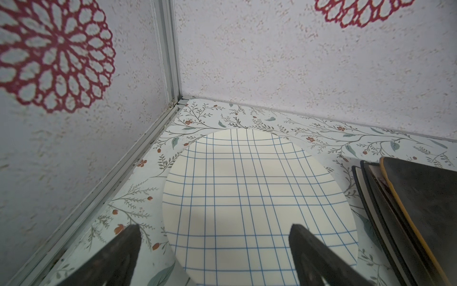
The round cream plate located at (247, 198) sideways from the fingers: how far (m)? Format: JSON Positive means right.
Answer:
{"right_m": 0.048}
In the direction the fingers point, how far is the round cream plate ahead of the jaws (m)? Format: JSON
Answer:
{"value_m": 0.108}
